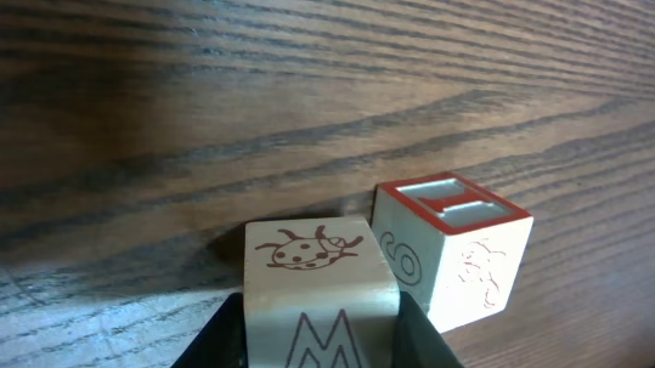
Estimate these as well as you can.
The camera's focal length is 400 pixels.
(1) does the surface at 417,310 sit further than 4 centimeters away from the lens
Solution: yes
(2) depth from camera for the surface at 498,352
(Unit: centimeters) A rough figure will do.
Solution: Looks like 19 centimeters.
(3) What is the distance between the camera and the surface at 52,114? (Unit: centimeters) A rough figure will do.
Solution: Depth: 7 centimeters.
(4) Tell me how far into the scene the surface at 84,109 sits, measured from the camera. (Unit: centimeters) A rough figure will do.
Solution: It's roughly 7 centimeters from the lens.
